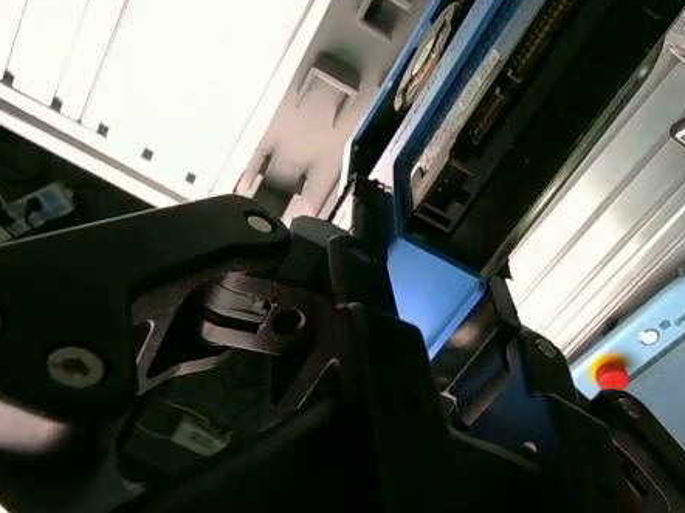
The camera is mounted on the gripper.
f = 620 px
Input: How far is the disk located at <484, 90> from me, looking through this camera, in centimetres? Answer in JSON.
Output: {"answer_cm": 13.2}
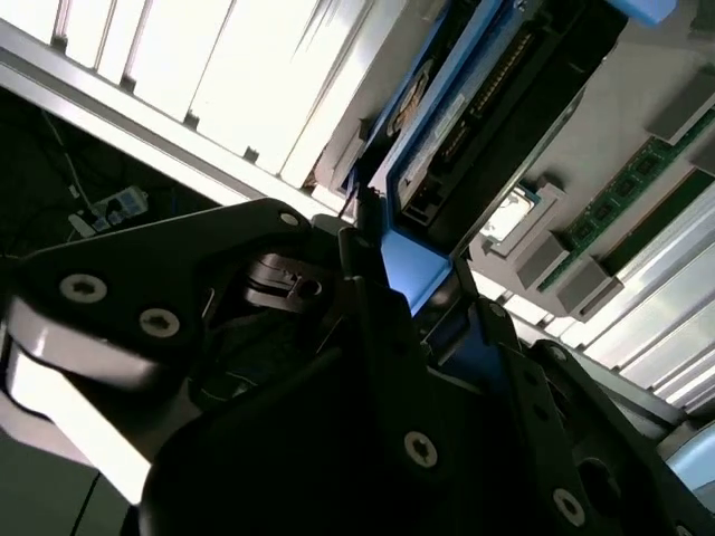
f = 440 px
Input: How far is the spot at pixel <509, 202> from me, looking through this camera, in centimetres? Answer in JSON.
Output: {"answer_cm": 25.8}
